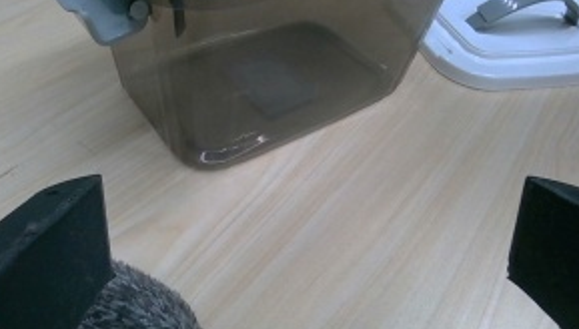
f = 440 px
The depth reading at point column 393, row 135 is 316 mm.
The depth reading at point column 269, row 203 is 261 mm.
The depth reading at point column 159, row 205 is 250 mm.
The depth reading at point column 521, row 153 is 320 mm.
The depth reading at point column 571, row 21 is 434 mm.
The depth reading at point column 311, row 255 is 241 mm.
